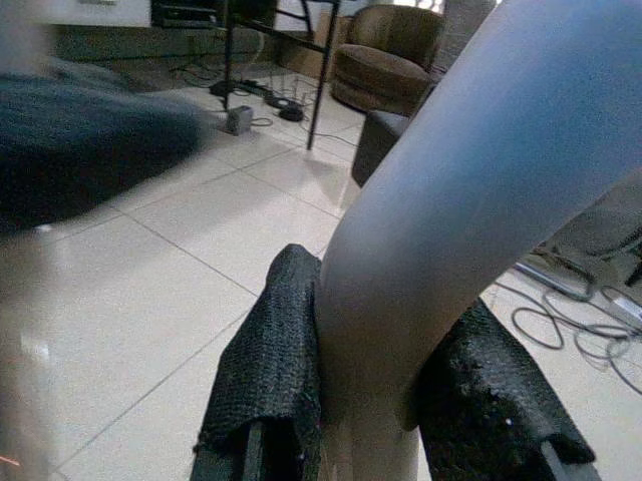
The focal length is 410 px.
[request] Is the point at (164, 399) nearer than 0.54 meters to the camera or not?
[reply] No.
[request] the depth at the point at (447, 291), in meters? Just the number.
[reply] 0.056
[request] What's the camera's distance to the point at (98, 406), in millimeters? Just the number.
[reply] 762
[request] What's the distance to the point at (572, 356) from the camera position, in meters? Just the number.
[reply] 1.092
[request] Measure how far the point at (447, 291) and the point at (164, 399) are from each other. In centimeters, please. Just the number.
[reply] 86.1
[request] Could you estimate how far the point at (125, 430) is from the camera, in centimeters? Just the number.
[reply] 73.8
